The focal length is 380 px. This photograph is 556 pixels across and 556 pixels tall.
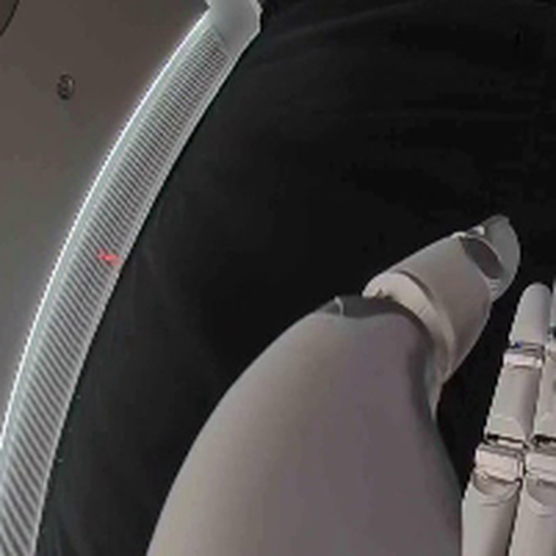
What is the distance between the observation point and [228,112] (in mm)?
1331

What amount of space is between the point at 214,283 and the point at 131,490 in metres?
0.453

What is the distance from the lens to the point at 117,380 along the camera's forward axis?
1096 mm

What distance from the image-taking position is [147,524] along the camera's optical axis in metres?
0.795

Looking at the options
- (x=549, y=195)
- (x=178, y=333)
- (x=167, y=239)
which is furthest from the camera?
(x=167, y=239)

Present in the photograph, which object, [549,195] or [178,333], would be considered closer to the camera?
[549,195]

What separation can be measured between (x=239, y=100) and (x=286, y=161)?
473 mm

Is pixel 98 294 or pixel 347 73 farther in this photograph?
pixel 98 294

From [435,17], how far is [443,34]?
0.085 meters

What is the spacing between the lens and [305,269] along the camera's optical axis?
2.455ft

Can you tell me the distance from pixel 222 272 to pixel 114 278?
0.607 m

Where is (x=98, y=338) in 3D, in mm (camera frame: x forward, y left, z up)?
(1295, 635, -137)

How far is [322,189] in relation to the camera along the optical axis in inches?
32.14

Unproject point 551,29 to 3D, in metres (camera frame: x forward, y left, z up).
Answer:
(0.618, -0.528, 0.475)

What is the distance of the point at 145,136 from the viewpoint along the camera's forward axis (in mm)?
1401

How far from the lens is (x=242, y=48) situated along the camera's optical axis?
1547mm

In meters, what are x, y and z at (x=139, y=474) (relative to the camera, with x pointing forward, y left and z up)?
(0.874, 0.360, -0.353)

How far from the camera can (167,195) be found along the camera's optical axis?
1356 mm

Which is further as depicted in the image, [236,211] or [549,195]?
[236,211]

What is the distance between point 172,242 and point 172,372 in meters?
0.371

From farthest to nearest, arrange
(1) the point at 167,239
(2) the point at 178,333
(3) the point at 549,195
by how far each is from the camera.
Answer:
(1) the point at 167,239 → (2) the point at 178,333 → (3) the point at 549,195

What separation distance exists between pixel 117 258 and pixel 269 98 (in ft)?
2.184

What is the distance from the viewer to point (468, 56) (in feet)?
2.374
